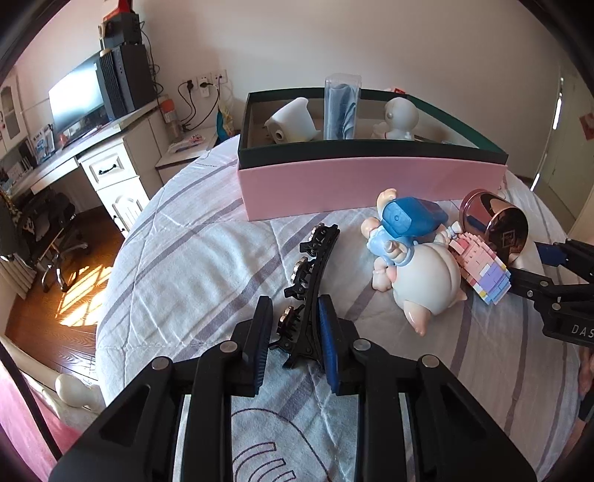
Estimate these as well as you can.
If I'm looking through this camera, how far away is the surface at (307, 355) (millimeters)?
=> 97 mm
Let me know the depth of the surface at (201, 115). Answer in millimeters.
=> 1068 mm
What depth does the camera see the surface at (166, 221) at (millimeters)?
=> 174 mm
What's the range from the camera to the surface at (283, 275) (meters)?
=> 0.135 m
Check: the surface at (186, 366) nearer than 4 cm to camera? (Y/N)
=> N
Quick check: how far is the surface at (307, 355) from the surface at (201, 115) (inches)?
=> 53.1 in
